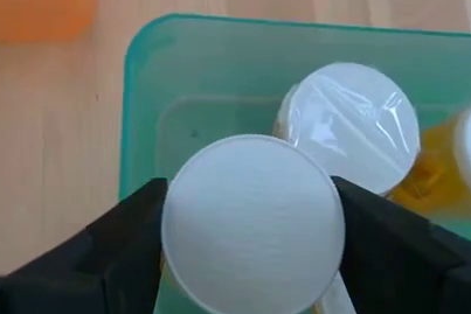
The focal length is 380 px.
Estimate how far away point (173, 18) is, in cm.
12.7
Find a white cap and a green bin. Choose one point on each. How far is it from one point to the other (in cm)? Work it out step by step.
White cap: pixel (187, 229), depth ≈ 8.8 cm
Green bin: pixel (311, 35), depth ≈ 13.8 cm
Gap across the image ≈ 7.2 cm
Depth gap = 13.8 − 8.8 = 5.0 cm
Straight-line distance = √(gap across the image² + depth gap²) = √(7.2² + 5.0²) = 8.8 cm
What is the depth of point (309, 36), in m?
0.140
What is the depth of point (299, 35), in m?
0.139
